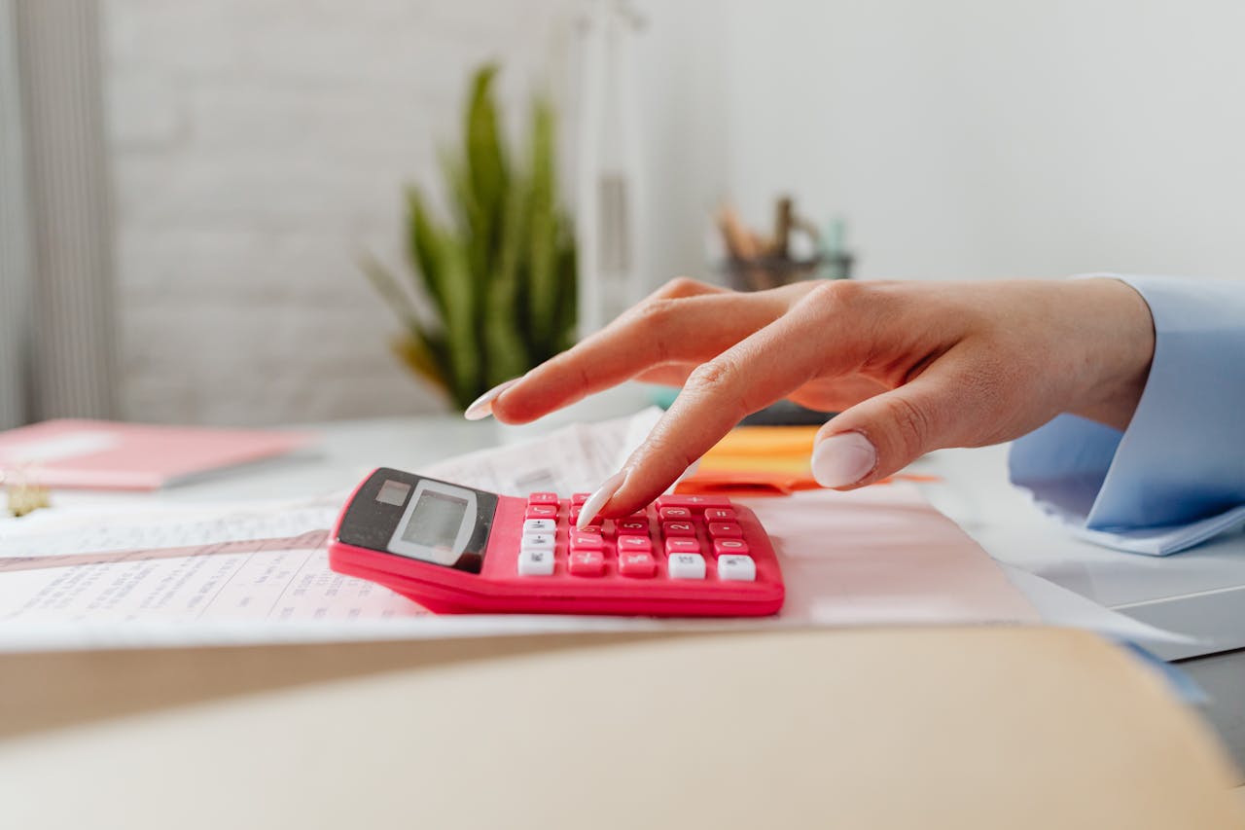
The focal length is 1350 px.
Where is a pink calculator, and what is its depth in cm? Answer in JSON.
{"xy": [552, 554], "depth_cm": 43.3}
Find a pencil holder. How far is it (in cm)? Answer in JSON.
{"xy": [782, 270], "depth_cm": 90.0}
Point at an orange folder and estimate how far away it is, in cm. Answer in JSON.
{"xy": [760, 464], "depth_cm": 62.2}
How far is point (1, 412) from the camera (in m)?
1.230
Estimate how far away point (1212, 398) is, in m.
0.541
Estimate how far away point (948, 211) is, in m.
0.950
